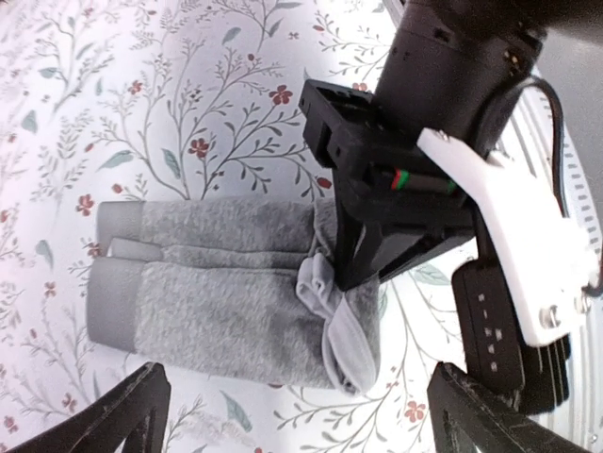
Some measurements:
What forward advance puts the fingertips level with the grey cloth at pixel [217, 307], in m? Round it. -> 0.07
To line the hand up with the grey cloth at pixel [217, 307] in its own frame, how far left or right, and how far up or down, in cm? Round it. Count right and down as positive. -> [-5, 3]
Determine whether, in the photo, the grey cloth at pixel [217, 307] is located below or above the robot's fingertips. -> above
